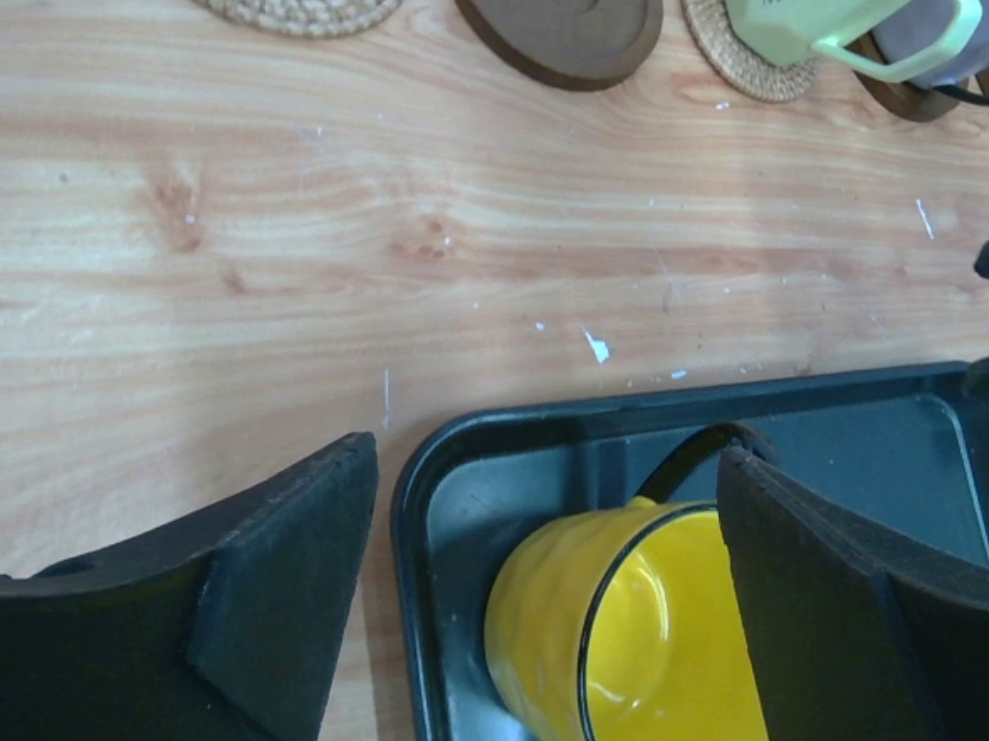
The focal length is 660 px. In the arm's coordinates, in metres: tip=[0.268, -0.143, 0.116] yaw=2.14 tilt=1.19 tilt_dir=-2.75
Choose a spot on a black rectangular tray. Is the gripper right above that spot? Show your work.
Black rectangular tray: pixel (894, 444)
Where the gripper would land: (432, 493)
Error right in the picture ~ 0.249 m
Error up in the picture ~ 0.042 m
Picture right, in the arm's axes = (cos(yaw), sin(yaw)) = (cos(2.14), sin(2.14)) = (-0.539, 0.842)
Picture up, in the arm's axes = (-sin(yaw), cos(yaw)) = (-0.842, -0.539)
Move = error right * picture right + error up * picture up = 0.249 * (-0.539, 0.842) + 0.042 * (-0.842, -0.539) = (-0.170, 0.187) m
Target = tip + move = (0.268, -0.143) + (-0.170, 0.187) = (0.098, 0.044) m
Distance to move = sqrt((-0.170)**2 + 0.187**2) = 0.253 m
Lined up (within 0.02 m)? 0.253 >= 0.02, so no
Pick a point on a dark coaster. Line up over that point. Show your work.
Dark coaster: pixel (573, 26)
Where the gripper would land: (432, 493)
Error right in the picture ~ 0.046 m
Error up in the picture ~ 0.216 m
Picture right, in the arm's axes = (cos(yaw), sin(yaw)) = (cos(2.14), sin(2.14)) = (-0.539, 0.842)
Picture up, in the arm's axes = (-sin(yaw), cos(yaw)) = (-0.842, -0.539)
Move = error right * picture right + error up * picture up = 0.046 * (-0.539, 0.842) + 0.216 * (-0.842, -0.539) = (-0.207, -0.078) m
Target = tip + move = (0.268, -0.143) + (-0.207, -0.078) = (0.061, -0.221) m
Distance to move = sqrt((-0.207)**2 + (-0.078)**2) = 0.221 m
Lined up already (within 0.02 m)? 0.221 >= 0.02, so no
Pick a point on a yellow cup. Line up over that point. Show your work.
Yellow cup: pixel (617, 656)
Where the gripper would land: (432, 493)
Error right in the picture ~ 0.075 m
Error up in the picture ~ -0.057 m
Picture right, in the arm's axes = (cos(yaw), sin(yaw)) = (cos(2.14), sin(2.14)) = (-0.539, 0.842)
Picture up, in the arm's axes = (-sin(yaw), cos(yaw)) = (-0.842, -0.539)
Move = error right * picture right + error up * picture up = 0.075 * (-0.539, 0.842) + (-0.057) * (-0.842, -0.539) = (0.008, 0.094) m
Target = tip + move = (0.268, -0.143) + (0.008, 0.094) = (0.276, -0.049) m
Distance to move = sqrt(0.008**2 + 0.094**2) = 0.094 m
Lined up already (within 0.02 m)? 0.094 >= 0.02, so no
